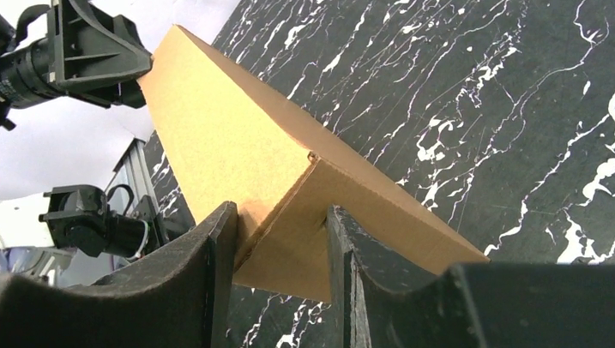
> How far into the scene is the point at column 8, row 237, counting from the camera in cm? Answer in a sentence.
The camera is 47.7 cm from the point at column 8, row 237.
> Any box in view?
yes
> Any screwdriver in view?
no
